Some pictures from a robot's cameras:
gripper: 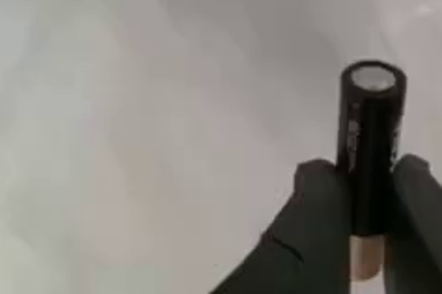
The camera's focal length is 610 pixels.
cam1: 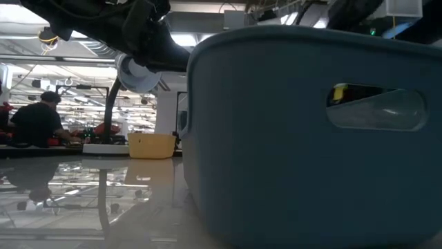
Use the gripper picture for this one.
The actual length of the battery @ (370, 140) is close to 28 mm.
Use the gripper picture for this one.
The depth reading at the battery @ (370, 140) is 91 mm.
